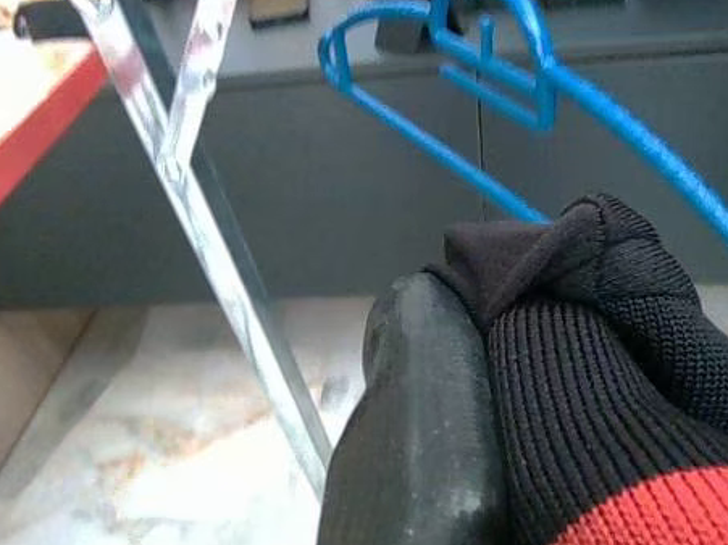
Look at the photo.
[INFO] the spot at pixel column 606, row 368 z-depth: 6 centimeters.
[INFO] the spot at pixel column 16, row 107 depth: 34 centimeters.
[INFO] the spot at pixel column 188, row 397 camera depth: 112 centimeters.
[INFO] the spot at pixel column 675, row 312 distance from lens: 7 centimeters.
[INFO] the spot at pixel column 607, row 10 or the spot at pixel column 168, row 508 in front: The spot at pixel column 607, row 10.
